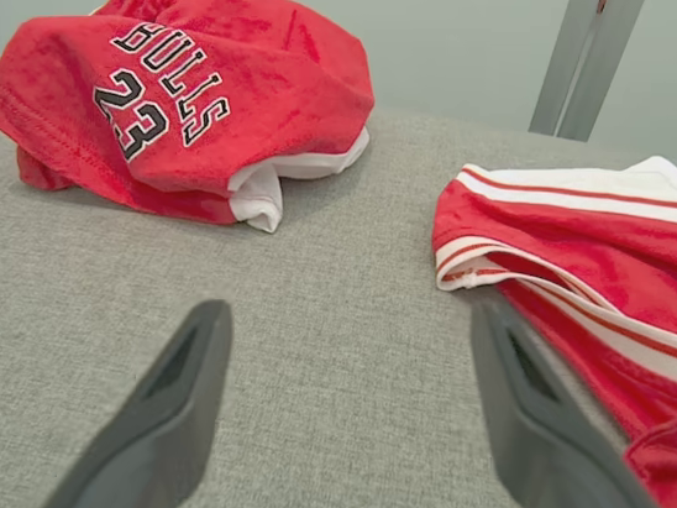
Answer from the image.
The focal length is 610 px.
> What's the camera's distance to pixel (435, 103)? Measure in inches. Tell me briefly.
Pixel (435, 103) sits about 29.8 in away.
> Depth estimate for the shorts at (185, 98), please. Measure in inches. Tell me briefly.
10.9 in, roughly.
> So how far is pixel (93, 113) from the shorts at (185, 98)? Measure in inches. Tell me briefly.
It comes to 1.8 in.
> From the camera's point of view, which is nearer: pixel (251, 480) or pixel (437, 4)? Tell me briefly.
Pixel (251, 480) is closer.
> In the actual world, pixel (435, 103) is how far from pixel (410, 467)? Measure in inches. Tell me briefly.
24.6 in
> Pixel (274, 370) further away than pixel (93, 113)? (yes/no)
No.
> What distance separates pixel (410, 467) from the camera? Measure in inches. Tell me briefly.
Depth: 7.7 in.
> Along the viewing direction, how far away is pixel (184, 152)? Measure in inches. Tell me briefly.
Close to 10.8 in.
